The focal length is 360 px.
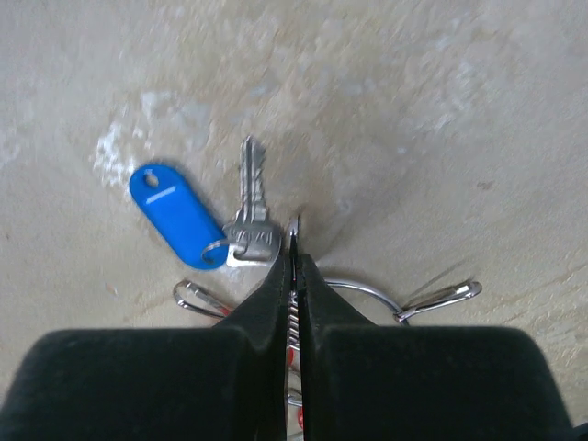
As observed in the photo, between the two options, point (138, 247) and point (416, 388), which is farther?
point (138, 247)

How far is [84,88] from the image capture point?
0.383ft

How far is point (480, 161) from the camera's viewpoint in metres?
0.134

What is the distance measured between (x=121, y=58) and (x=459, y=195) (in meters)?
0.129

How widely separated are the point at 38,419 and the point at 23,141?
0.423ft

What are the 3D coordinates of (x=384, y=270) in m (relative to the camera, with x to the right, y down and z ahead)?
(0.036, 0.020, 0.156)

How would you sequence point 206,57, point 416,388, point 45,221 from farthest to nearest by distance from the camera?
point 45,221 → point 206,57 → point 416,388

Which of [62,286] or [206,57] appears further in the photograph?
[62,286]

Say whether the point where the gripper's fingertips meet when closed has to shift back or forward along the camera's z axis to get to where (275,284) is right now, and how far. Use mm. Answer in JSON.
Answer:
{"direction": "back", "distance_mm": 43}

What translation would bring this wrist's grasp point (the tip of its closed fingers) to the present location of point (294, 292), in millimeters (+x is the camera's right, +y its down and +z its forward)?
(-1, 4, -42)

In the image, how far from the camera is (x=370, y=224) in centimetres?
14.5

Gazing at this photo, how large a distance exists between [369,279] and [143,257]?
0.315ft

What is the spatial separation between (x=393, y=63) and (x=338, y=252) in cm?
7.3

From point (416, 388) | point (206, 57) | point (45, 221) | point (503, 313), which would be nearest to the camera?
point (416, 388)

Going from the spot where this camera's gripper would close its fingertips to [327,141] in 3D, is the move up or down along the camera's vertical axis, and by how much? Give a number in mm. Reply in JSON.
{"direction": "up", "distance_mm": 46}

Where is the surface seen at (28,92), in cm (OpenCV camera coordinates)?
(-8.9, -4.4, 11.7)

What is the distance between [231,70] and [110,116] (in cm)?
4.4

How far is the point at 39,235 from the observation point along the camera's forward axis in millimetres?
142

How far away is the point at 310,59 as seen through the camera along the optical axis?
0.378ft

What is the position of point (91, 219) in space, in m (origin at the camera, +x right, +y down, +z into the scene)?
(-0.081, -0.002, 0.139)

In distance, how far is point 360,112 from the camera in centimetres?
12.4

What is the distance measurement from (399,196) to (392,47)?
5.3cm

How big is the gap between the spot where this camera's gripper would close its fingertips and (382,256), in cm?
3.6

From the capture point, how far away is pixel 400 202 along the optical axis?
141 mm

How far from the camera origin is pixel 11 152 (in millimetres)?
126

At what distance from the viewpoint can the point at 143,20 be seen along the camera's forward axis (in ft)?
0.355
